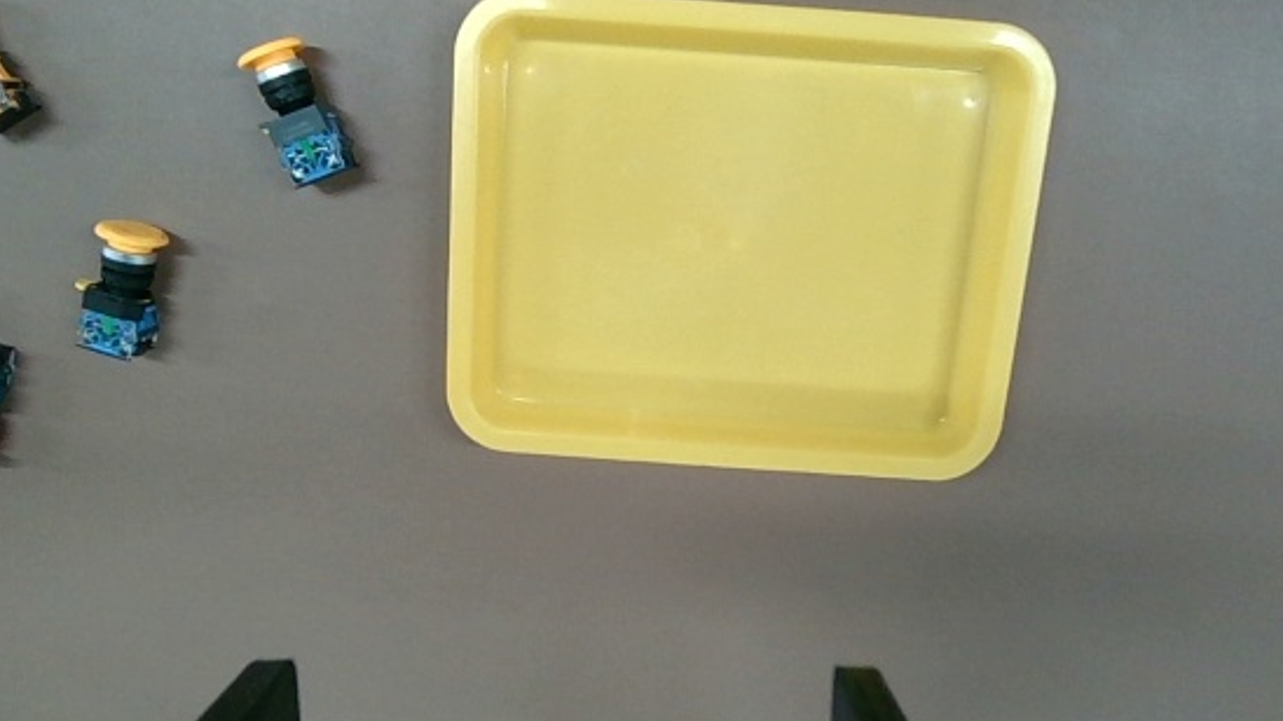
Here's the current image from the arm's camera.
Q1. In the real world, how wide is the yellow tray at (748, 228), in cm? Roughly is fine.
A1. 33

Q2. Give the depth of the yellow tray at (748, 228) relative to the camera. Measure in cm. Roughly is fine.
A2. 54

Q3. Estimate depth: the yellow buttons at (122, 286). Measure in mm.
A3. 533

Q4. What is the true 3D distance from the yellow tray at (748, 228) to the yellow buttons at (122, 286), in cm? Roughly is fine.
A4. 37

